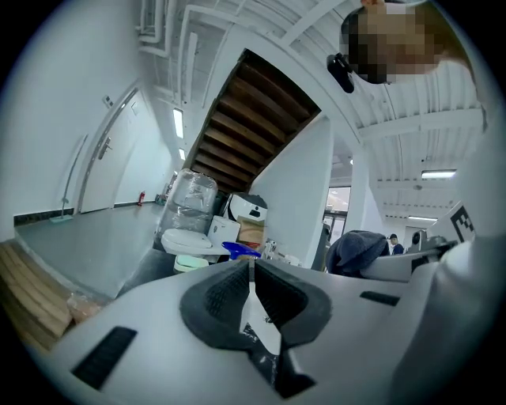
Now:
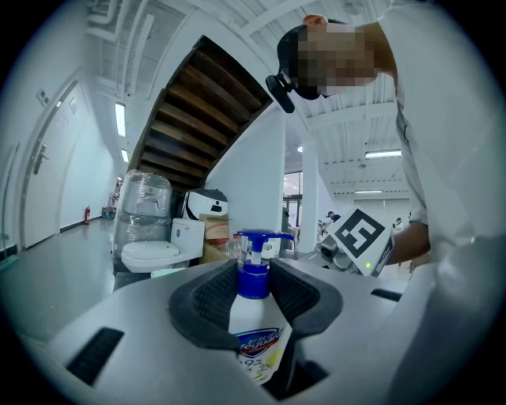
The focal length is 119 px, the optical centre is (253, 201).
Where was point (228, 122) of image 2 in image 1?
[276, 131]
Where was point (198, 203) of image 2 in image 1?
[238, 206]
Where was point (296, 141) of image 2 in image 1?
[348, 153]
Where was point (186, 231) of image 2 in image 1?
[221, 229]
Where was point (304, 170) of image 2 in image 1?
[353, 186]
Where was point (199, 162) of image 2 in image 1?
[246, 168]
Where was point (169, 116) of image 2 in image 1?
[220, 124]
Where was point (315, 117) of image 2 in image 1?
[366, 128]
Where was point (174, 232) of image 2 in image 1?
[212, 227]
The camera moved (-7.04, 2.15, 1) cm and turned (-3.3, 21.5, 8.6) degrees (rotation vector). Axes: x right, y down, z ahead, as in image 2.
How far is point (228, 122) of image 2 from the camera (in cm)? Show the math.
In image 1: (276, 131)
Lens distortion: too large to triangulate
Estimated depth ≈ 159.0 cm
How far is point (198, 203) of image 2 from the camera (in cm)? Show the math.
In image 1: (238, 206)
Lens distortion: small
Corrected for the turn = (238, 206) rotated by (3.3, -21.5, -8.6) degrees = (189, 205)
Parallax in x = 189 − 198 = -9 px, too small to triangulate
Estimated depth ≈ 132.9 cm
